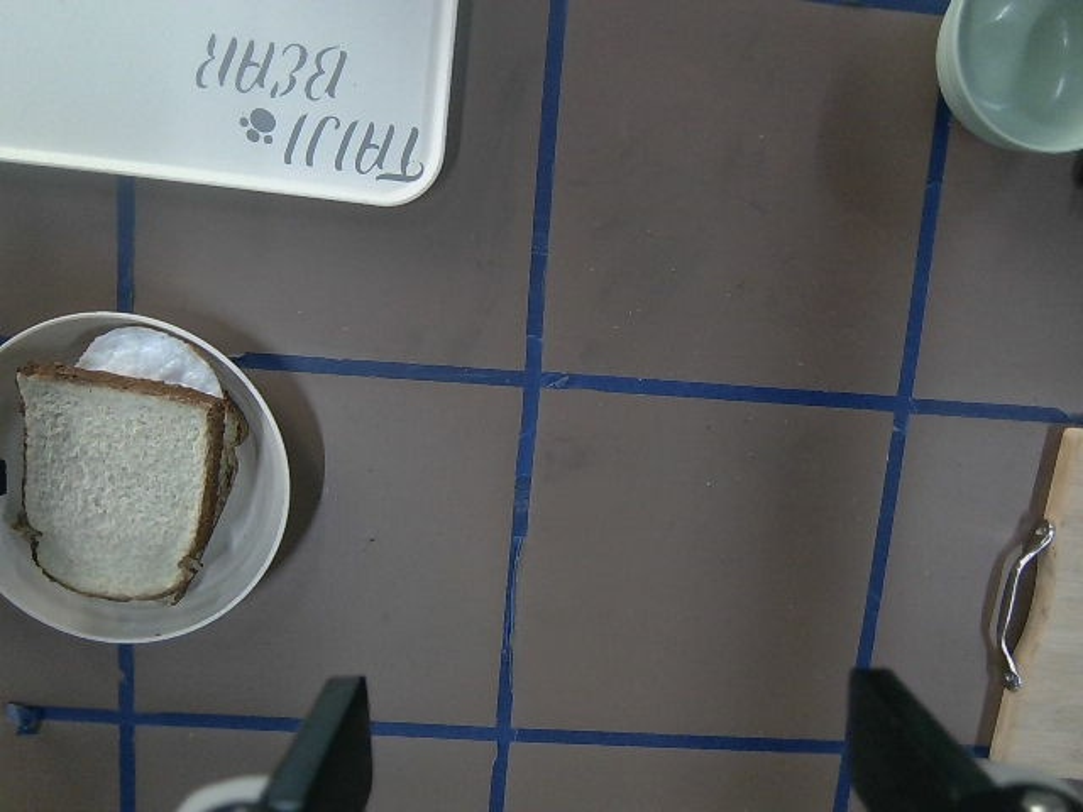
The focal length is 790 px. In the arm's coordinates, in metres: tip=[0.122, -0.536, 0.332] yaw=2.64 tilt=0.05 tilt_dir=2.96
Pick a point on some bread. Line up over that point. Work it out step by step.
Bread: pixel (129, 460)
Where the gripper would land: (541, 446)
Gap right in the image ≈ -0.240 m
Gap up in the image ≈ 0.004 m
Image right, in the arm's axes = (cos(yaw), sin(yaw)) = (cos(2.64), sin(2.64)) = (-0.877, 0.481)
Image up, in the arm's axes = (-sin(yaw), cos(yaw)) = (-0.481, -0.877)
Move = gap right · image right + gap up · image up = -0.240 · (-0.877, 0.481) + 0.004 · (-0.481, -0.877) = (0.209, -0.119) m
Goal = tip + move = (0.122, -0.536) + (0.209, -0.119) = (0.331, -0.655) m
Distance to move = √(0.209² + (-0.119)²) = 0.241 m
Already lined up (within 0.02 m)? 0.241 ≥ 0.02, so no
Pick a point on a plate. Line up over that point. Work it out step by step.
Plate: pixel (242, 545)
Where the gripper would land: (541, 446)
Gap right in the image ≈ -0.192 m
Gap up in the image ≈ -0.058 m
Image right, in the arm's axes = (cos(yaw), sin(yaw)) = (cos(2.64), sin(2.64)) = (-0.877, 0.481)
Image up, in the arm's axes = (-sin(yaw), cos(yaw)) = (-0.481, -0.877)
Move = gap right · image right + gap up · image up = -0.192 · (-0.877, 0.481) + (-0.058) · (-0.481, -0.877) = (0.196, -0.041) m
Goal = tip + move = (0.122, -0.536) + (0.196, -0.041) = (0.318, -0.577) m
Distance to move = √(0.196² + (-0.041)²) = 0.200 m
Already lined up (within 0.02 m)? 0.200 ≥ 0.02, so no
